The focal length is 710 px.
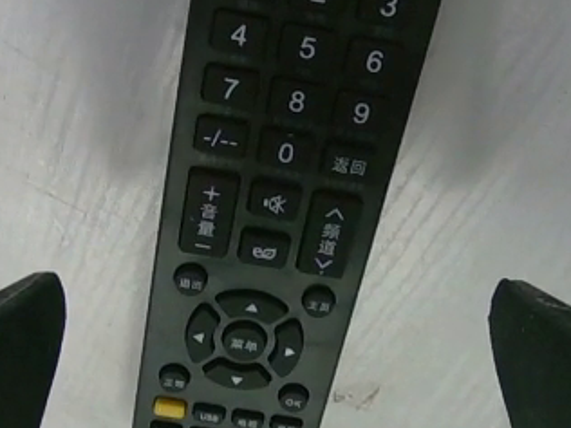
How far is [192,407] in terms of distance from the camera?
178 mm

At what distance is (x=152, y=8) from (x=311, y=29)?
38mm

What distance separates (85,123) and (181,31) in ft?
0.106

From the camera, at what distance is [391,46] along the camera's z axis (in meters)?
0.137

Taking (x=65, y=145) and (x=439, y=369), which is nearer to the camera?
(x=65, y=145)

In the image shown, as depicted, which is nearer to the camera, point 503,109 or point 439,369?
point 503,109

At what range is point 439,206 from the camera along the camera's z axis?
175 millimetres

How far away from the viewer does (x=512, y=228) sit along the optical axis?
0.177 meters

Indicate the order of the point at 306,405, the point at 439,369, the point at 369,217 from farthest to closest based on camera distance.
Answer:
1. the point at 439,369
2. the point at 306,405
3. the point at 369,217

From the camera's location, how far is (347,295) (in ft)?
0.534

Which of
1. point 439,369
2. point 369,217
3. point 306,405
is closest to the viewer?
point 369,217

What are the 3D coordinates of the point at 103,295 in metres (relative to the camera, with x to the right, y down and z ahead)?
(-0.048, 0.022, 0.190)

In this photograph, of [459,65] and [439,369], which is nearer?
[459,65]

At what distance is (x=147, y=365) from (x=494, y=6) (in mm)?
114

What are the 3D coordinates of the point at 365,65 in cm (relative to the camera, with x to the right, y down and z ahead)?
(1.6, -2.9, 13.9)

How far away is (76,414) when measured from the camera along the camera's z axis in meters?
0.212

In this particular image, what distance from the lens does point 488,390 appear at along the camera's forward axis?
20.4cm

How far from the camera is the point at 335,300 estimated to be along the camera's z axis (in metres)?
0.162

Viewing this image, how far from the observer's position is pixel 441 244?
180mm

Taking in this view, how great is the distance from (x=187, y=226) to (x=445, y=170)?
63 millimetres

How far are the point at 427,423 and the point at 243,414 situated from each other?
6.4 centimetres

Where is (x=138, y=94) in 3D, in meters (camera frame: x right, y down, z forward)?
(-0.033, -0.027, 0.162)

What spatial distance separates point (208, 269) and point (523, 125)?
0.079 meters
